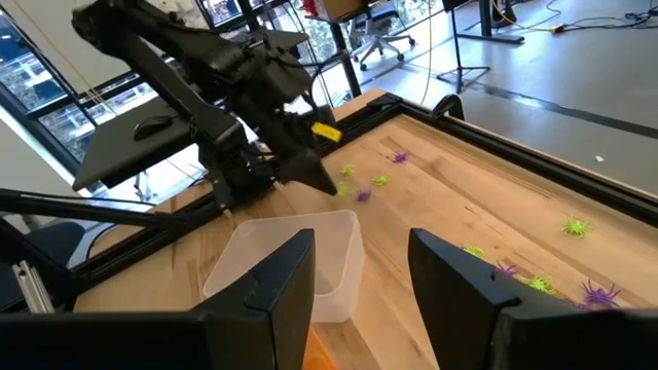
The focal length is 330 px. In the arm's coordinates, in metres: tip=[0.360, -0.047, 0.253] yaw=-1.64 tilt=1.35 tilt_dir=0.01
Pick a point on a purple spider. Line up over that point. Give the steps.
Purple spider: at (599, 297)
Spot straight below the gripper: below the picture
Offset right in the picture ≈ 0.162 m
Offset up in the picture ≈ 0.120 m
Picture right, in the arm's axes = (cos(yaw), sin(yaw)) = (cos(-1.64), sin(-1.64)) = (-0.069, -0.998)
Picture up, in the arm's axes = (-sin(yaw), cos(yaw)) = (0.998, -0.069)
Move = offset right × picture right + offset up × picture up = 0.162 × (-0.069, -0.998) + 0.120 × (0.998, -0.069) = (0.109, -0.170) m
New position = tip + move = (0.360, -0.047) + (0.109, -0.170) = (0.469, -0.217) m
Distance to move = √(0.109² + (-0.170)²) = 0.202 m
Lined up before the move (within 0.02 m)? 0.202 ≥ 0.02, so no
